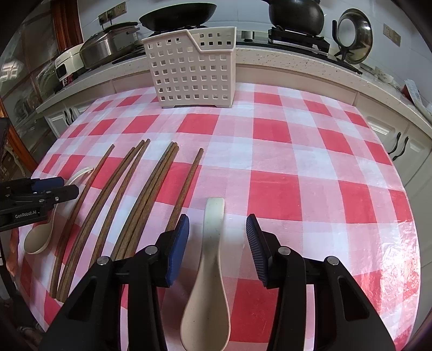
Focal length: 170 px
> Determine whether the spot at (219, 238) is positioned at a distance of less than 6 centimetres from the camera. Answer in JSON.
{"value": false}
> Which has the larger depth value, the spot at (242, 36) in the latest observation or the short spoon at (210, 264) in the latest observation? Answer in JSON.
{"value": "spot at (242, 36) in the latest observation"}
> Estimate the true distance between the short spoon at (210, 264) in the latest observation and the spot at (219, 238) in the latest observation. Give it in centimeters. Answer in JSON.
{"value_cm": 2.2}
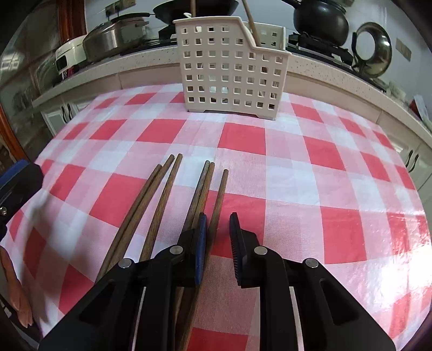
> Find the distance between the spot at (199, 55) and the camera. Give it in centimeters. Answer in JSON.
{"value_cm": 17.4}
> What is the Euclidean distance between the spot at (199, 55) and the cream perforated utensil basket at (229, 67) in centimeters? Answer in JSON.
{"value_cm": 4.4}
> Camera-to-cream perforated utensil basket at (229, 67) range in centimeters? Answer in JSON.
{"value_cm": 18.1}
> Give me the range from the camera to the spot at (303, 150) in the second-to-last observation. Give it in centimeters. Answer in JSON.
{"value_cm": 20.4}
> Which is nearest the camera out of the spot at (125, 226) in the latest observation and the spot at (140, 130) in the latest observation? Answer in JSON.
{"value": "spot at (125, 226) in the latest observation"}
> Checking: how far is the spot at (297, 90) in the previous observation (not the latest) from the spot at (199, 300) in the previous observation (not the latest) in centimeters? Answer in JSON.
{"value_cm": 44.7}
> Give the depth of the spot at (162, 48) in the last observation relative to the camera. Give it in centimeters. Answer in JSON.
{"value_cm": 26.8}
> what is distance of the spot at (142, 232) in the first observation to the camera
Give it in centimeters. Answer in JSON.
{"value_cm": 14.5}
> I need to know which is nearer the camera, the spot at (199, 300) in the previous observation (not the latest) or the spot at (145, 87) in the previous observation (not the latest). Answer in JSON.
{"value": "spot at (199, 300) in the previous observation (not the latest)"}
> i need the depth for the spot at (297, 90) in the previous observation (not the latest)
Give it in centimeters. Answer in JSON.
{"value_cm": 33.7}
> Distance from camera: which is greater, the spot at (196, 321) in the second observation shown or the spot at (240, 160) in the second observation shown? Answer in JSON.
{"value": "spot at (240, 160) in the second observation shown"}
